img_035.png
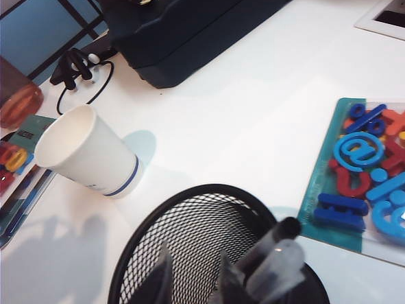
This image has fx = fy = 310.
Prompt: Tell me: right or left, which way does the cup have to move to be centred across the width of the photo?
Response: right

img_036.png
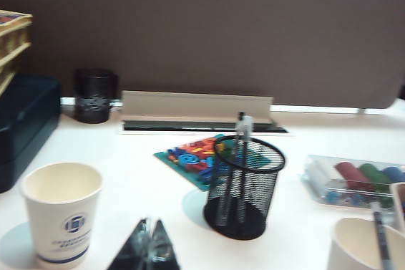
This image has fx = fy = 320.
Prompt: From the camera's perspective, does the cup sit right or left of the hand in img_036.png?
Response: left

